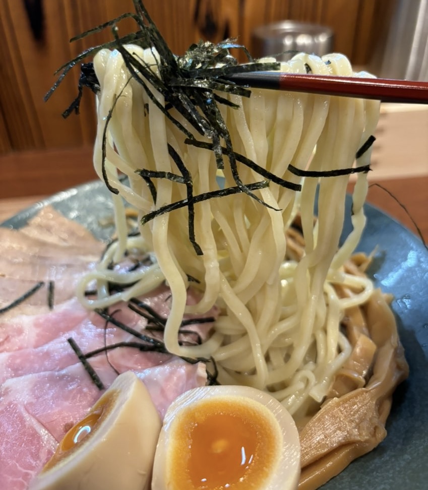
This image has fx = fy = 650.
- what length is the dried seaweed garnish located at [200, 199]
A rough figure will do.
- Approx. 0.05 m
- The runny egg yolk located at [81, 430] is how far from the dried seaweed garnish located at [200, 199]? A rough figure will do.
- Approx. 0.10 m
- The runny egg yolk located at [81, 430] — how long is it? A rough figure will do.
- Approx. 0.04 m
